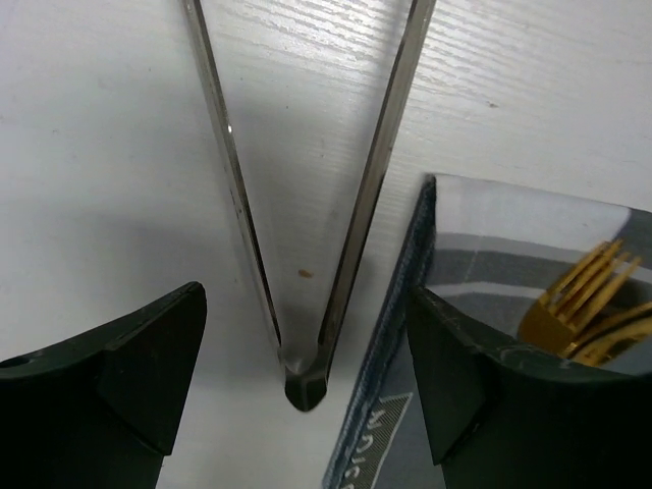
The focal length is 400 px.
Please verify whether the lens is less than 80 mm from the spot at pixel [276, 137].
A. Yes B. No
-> B
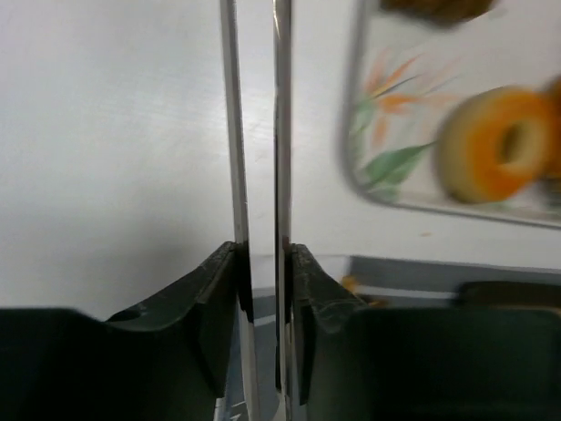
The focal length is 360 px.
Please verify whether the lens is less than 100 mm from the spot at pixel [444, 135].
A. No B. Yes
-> A
